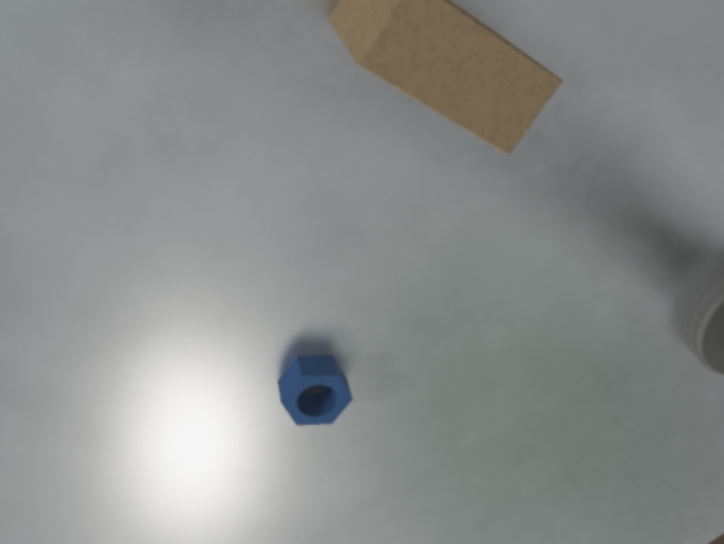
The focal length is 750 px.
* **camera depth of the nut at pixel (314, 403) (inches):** 18.5
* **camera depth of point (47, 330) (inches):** 16.4
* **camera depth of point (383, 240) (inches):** 16.9
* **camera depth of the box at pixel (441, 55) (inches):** 11.7
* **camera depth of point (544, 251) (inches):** 17.9
